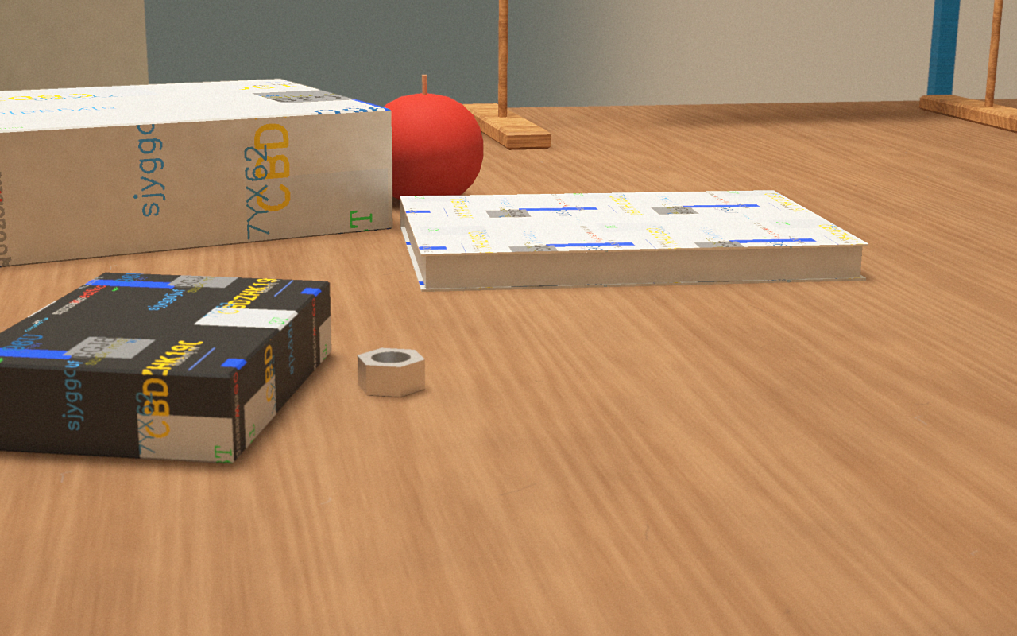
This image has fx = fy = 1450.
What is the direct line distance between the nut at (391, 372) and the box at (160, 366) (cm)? From the nut at (391, 372) to the box at (160, 366) it is 8.1 centimetres.
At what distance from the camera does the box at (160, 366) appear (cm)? Looking through the camera, the box at (160, 366) is about 39.7 centimetres away.
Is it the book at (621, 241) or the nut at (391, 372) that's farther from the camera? Measured from the camera, the farther of the book at (621, 241) and the nut at (391, 372) is the book.
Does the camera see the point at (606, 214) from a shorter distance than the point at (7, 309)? nope
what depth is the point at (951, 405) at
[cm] The depth of the point at (951, 405) is 45.1 centimetres.
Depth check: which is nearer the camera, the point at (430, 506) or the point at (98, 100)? Weighing the point at (430, 506) against the point at (98, 100) for camera distance, the nearer is the point at (430, 506).
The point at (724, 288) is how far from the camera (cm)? The camera is separated from the point at (724, 288) by 59.5 centimetres.
